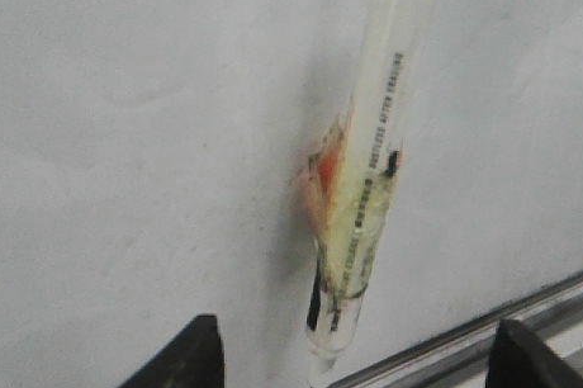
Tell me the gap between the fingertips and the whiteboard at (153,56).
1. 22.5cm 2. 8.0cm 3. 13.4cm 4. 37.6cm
2
